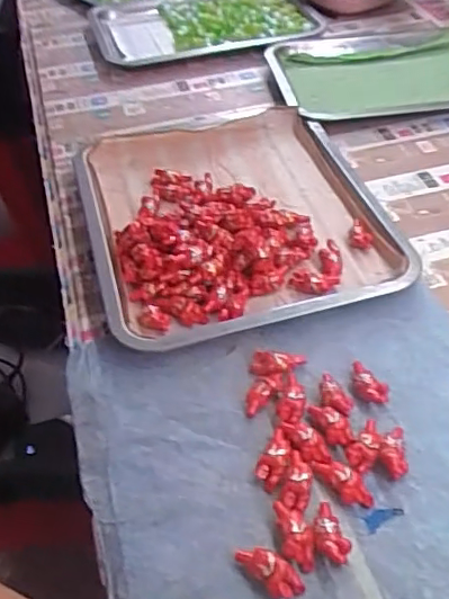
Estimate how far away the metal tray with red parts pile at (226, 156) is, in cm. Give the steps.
Edges: (106, 322), (417, 253)
Actual span ≈ 30.5 cm
Span in pixels = √((417 − 106)² + (322 − 253)²) = 319 px
Focal length ≈ 640 px
Depth = focal length × actual span / span in pixels = 640 × 30.5 / 319 = 61.2 cm
